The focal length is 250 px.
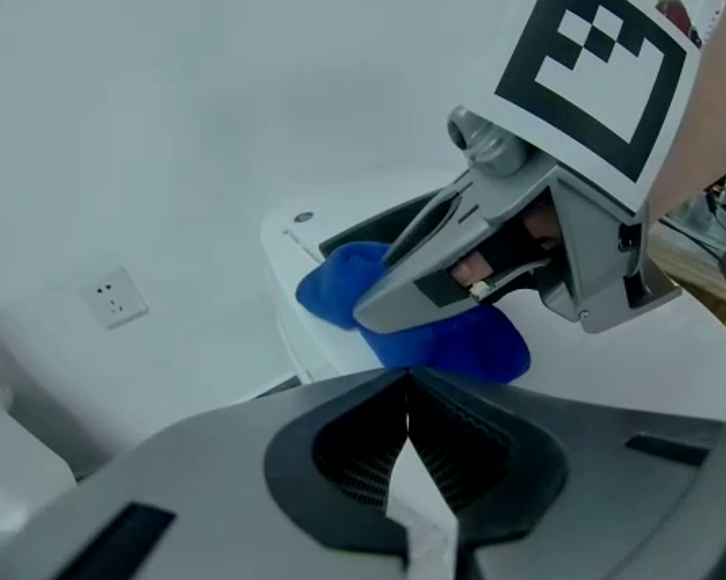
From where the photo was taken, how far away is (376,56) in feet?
1.066

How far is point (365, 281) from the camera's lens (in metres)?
0.153

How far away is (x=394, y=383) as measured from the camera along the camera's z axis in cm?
8.1

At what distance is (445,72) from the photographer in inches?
15.87

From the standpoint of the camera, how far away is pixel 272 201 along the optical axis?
389 millimetres

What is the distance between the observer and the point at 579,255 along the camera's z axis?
0.257ft

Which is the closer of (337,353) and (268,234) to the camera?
(337,353)

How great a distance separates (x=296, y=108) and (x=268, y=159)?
92mm

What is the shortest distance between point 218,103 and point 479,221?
1.258 ft

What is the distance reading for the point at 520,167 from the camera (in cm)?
7.9

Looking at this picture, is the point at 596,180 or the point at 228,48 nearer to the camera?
the point at 596,180

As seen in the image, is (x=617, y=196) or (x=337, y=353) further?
(x=337, y=353)

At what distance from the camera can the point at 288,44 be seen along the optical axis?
0.260 metres

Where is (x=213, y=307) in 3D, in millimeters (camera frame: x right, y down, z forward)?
(-266, 38, 426)

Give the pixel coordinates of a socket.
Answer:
(120, 298)

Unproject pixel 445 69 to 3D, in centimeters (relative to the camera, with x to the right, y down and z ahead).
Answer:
(17.0, -49.6, 39.8)

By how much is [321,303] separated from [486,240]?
0.109m

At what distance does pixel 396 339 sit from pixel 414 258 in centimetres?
5.3
